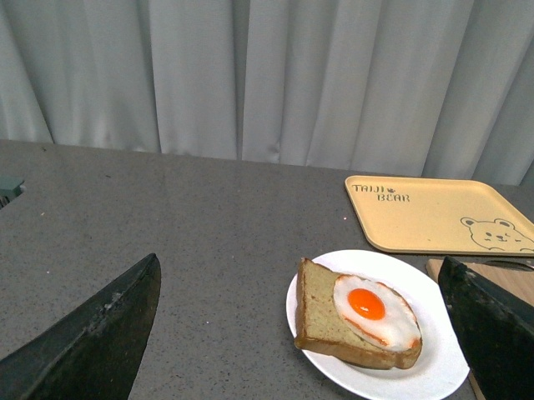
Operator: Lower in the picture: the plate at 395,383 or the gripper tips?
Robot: The plate at 395,383 is lower in the picture.
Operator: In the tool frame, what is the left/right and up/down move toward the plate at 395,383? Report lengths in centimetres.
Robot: The gripper should go 11.5 centimetres to the right and 24.4 centimetres down.
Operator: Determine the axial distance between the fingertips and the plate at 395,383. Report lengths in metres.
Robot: Around 0.111 metres forward.
